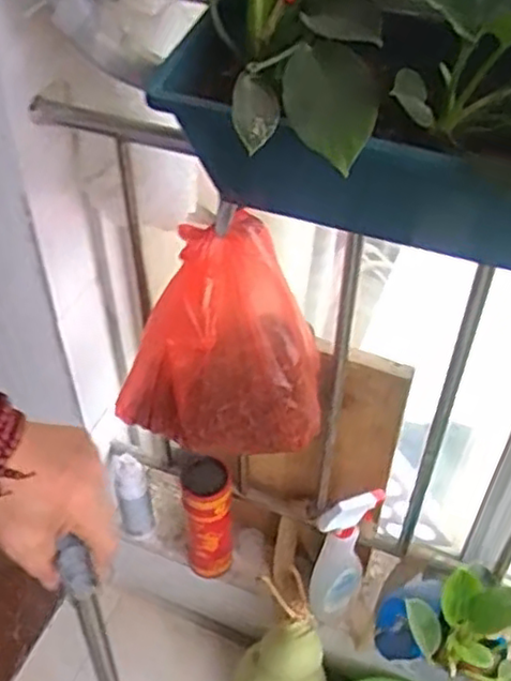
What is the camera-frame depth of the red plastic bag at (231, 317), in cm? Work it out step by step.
Opposite edges: (239, 208), (239, 456)
Actual size across the line of sight ≈ 28.3 cm
Size in the image = 456 − 208 = 248 px
Focal length ≈ 720 px
Depth = focal length × actual size ÷ size in the image = 720 × 28.3 ÷ 248 = 82.2 cm
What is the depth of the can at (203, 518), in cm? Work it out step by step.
Opposite edges: (206, 456), (206, 578)
Actual size across the line of sight ≈ 20.1 cm
Size in the image = 578 − 456 = 122 px
Depth = focal length × actual size ÷ size in the image = 720 × 20.1 ÷ 122 = 118.6 cm
